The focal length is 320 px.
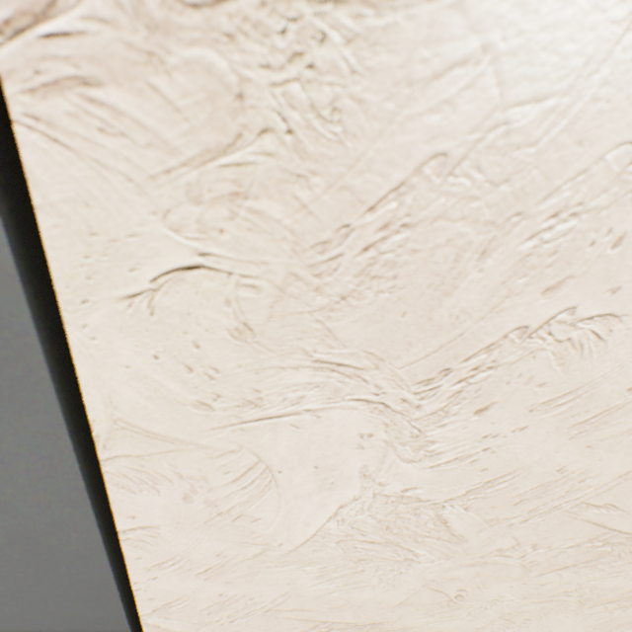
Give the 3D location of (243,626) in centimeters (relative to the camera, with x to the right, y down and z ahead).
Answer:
(-18, 77, 79)

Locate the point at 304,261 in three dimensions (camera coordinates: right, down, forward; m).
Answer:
(-0.01, -0.05, 0.30)

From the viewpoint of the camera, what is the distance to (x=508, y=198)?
0.28m

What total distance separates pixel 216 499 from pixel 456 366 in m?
0.41

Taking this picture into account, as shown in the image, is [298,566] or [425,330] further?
[298,566]

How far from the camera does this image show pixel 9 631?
0.60 metres

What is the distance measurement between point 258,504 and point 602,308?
540mm

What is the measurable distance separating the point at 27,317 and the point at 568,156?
48 cm

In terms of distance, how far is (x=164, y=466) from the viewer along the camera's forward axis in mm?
435

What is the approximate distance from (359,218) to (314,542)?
1.96ft

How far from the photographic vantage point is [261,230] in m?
0.28

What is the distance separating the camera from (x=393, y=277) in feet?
1.03

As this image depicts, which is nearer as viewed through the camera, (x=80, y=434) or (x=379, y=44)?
(x=379, y=44)

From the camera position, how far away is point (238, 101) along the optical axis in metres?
0.23

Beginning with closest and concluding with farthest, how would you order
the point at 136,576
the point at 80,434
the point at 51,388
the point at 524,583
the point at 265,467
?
the point at 51,388 → the point at 80,434 → the point at 265,467 → the point at 136,576 → the point at 524,583

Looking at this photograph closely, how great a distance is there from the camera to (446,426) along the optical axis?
444mm

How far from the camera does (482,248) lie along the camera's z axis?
0.31m

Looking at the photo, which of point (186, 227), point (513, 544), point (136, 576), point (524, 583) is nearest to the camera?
point (186, 227)

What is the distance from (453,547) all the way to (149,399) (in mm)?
679

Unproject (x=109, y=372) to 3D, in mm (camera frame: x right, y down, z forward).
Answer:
(-225, 62, 343)

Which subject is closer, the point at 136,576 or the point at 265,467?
the point at 265,467

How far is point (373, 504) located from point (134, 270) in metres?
0.51

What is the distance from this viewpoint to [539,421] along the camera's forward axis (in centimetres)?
46
